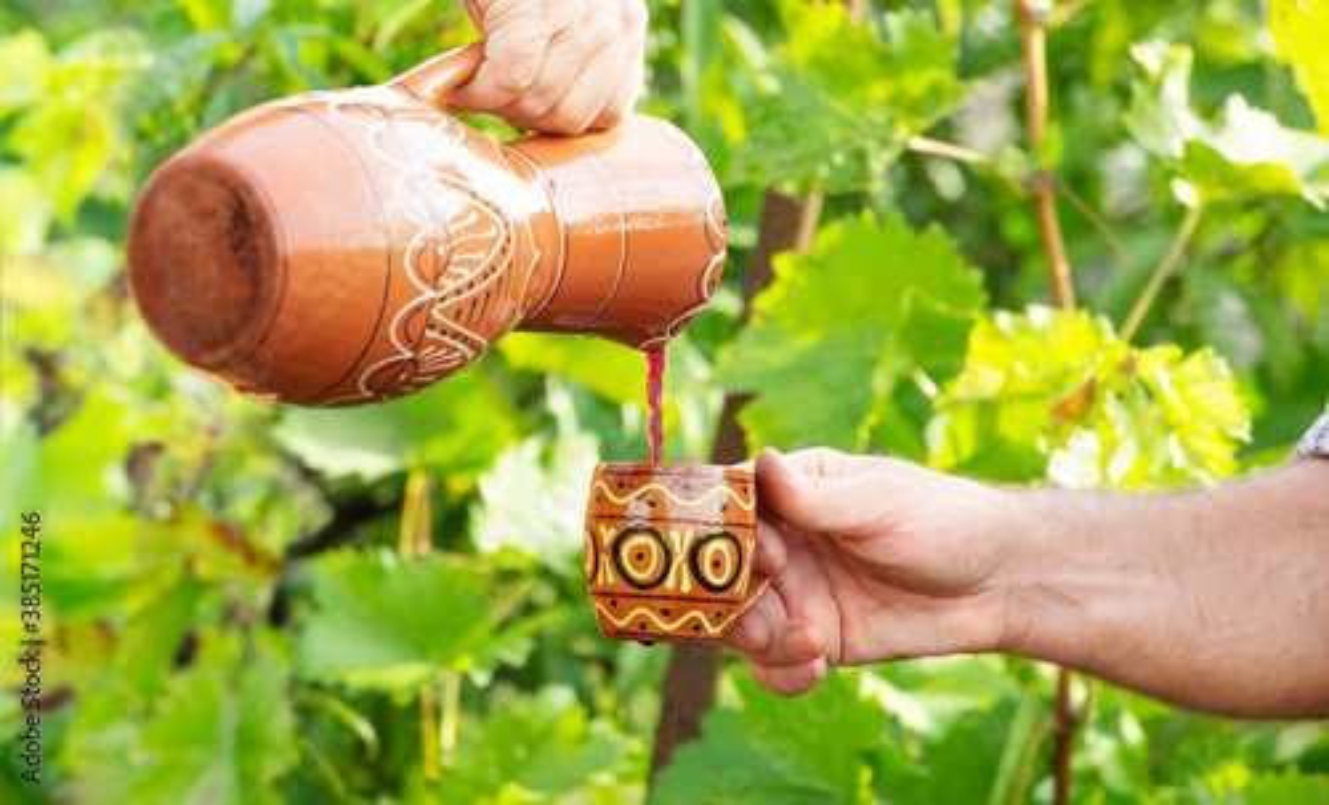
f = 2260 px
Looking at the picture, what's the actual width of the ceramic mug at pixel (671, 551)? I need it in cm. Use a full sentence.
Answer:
A grasp on the ceramic mug at pixel (671, 551) requires a jaw opening of about 7.6 cm.
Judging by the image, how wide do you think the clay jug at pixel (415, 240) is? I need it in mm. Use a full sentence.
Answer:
The breadth of the clay jug at pixel (415, 240) is about 118 mm.
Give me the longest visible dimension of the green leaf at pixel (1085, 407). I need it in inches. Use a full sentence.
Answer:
Measured along its longest side, the green leaf at pixel (1085, 407) is about 6.2 in.
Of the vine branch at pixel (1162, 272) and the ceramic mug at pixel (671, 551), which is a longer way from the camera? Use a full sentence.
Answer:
Of the vine branch at pixel (1162, 272) and the ceramic mug at pixel (671, 551), the camera is farther from the vine branch.
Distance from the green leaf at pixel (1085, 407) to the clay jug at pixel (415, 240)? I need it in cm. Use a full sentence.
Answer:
The distance from the clay jug at pixel (415, 240) to the green leaf at pixel (1085, 407) is 45.6 cm.
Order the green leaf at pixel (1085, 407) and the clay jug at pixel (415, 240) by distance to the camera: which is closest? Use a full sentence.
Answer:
Comparing the green leaf at pixel (1085, 407) with the clay jug at pixel (415, 240), the nearer to the camera is the clay jug.
